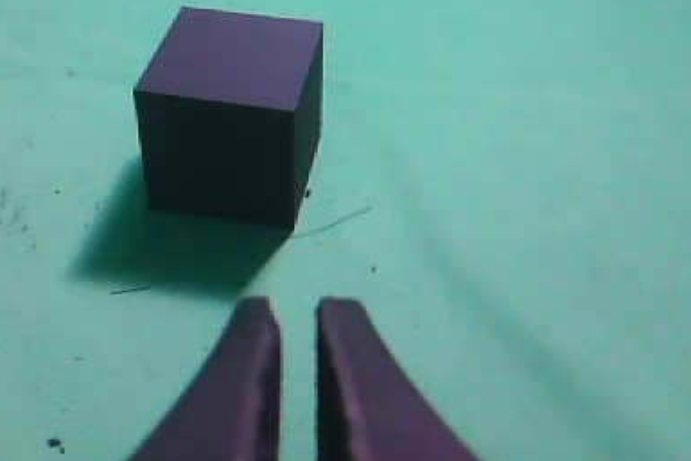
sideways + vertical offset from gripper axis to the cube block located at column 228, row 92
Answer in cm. Left by 1.7 cm / down by 4.1 cm.
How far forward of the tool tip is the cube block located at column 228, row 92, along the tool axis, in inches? ~6.4 in.
